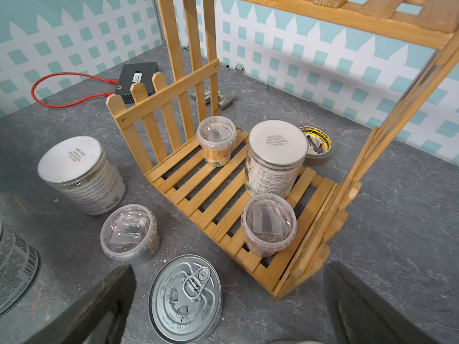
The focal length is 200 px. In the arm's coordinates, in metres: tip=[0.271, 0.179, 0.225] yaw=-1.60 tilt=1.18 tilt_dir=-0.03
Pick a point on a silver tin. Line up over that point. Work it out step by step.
Silver tin: at (185, 295)
Going straight down, the gripper lands at: (226, 327)
Error right in the picture ~ -0.045 m
Error up in the picture ~ 0.019 m
Picture right, in the arm's axes = (cos(yaw), sin(yaw)) = (cos(-1.60), sin(-1.60)) = (-0.029, -1.000)
Picture up, in the arm's axes = (-sin(yaw), cos(yaw)) = (1.000, -0.029)
Move = error right * picture right + error up * picture up = -0.045 * (-0.029, -1.000) + 0.019 * (1.000, -0.029) = (0.020, 0.044) m
New position = tip + move = (0.271, 0.179) + (0.020, 0.044) = (0.291, 0.223) m
Length of the move = sqrt(0.020**2 + 0.044**2) = 0.048 m
Lined up to begin with (within 0.02 m)? 0.048 >= 0.02, so no
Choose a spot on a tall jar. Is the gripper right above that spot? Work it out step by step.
Tall jar: at (277, 139)
Going straight down, the gripper lands at: (226, 327)
Error right in the picture ~ 0.070 m
Error up in the picture ~ 0.194 m
Picture right, in the arm's axes = (cos(yaw), sin(yaw)) = (cos(-1.60), sin(-1.60)) = (-0.029, -1.000)
Picture up, in the arm's axes = (-sin(yaw), cos(yaw)) = (1.000, -0.029)
Move = error right * picture right + error up * picture up = 0.070 * (-0.029, -1.000) + 0.194 * (1.000, -0.029) = (0.192, -0.076) m
New position = tip + move = (0.271, 0.179) + (0.192, -0.076) = (0.463, 0.103) m
Length of the move = sqrt(0.192**2 + (-0.076)**2) = 0.206 m
Lined up (within 0.02 m)? 0.206 >= 0.02, so no
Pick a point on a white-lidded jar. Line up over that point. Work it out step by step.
White-lidded jar: at (76, 169)
Going straight down, the gripper lands at: (226, 327)
Error right in the picture ~ -0.217 m
Error up in the picture ~ 0.157 m
Picture right, in the arm's axes = (cos(yaw), sin(yaw)) = (cos(-1.60), sin(-1.60)) = (-0.029, -1.000)
Picture up, in the arm's axes = (-sin(yaw), cos(yaw)) = (1.000, -0.029)
Move = error right * picture right + error up * picture up = -0.217 * (-0.029, -1.000) + 0.157 * (1.000, -0.029) = (0.163, 0.212) m
New position = tip + move = (0.271, 0.179) + (0.163, 0.212) = (0.434, 0.391) m
Length of the move = sqrt(0.163**2 + 0.212**2) = 0.267 m
Lined up to begin with (within 0.02 m)? 0.267 >= 0.02, so no
